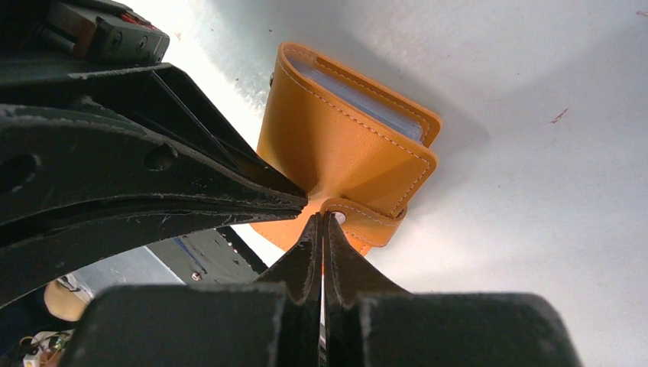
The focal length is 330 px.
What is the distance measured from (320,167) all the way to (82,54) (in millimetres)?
87

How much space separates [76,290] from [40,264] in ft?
2.147

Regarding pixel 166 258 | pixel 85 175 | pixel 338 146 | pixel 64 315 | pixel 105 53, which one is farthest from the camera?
pixel 64 315

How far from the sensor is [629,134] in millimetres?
107

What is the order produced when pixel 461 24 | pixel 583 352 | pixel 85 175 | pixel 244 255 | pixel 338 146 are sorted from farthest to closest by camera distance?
pixel 244 255 → pixel 583 352 → pixel 338 146 → pixel 461 24 → pixel 85 175

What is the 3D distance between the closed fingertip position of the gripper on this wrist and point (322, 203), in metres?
0.008

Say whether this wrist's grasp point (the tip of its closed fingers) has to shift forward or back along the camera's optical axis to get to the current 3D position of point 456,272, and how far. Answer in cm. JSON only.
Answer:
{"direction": "forward", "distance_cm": 2.6}

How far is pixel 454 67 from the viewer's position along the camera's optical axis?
11.8cm

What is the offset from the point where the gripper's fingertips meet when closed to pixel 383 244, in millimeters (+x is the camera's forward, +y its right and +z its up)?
(4, 28, -11)

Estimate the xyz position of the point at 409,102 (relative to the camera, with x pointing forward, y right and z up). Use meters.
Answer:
(0.129, 0.032, 0.032)

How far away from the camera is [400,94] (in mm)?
130

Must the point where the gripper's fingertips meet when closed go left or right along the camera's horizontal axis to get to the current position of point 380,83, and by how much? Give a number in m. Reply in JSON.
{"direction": "right", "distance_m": 0.023}

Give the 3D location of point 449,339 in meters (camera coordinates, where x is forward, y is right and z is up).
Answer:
(0.030, 0.011, -0.014)

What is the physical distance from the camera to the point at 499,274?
6.47 inches

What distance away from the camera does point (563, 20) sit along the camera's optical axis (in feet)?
0.320

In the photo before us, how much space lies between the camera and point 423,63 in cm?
12.2

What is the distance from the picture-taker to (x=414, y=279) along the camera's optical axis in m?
0.193

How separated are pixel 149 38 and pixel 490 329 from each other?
125 mm

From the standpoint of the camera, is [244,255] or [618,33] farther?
[244,255]

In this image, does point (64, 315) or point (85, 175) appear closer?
point (85, 175)

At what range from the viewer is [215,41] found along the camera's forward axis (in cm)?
15.5

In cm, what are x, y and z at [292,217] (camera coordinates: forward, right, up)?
(14.6, -1.5, -1.5)

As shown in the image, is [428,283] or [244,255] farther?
[244,255]

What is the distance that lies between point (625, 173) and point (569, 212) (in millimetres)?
24

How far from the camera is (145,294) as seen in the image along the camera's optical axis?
0.033 m

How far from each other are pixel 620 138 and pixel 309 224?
0.364 feet

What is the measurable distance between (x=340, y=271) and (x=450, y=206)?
89 millimetres
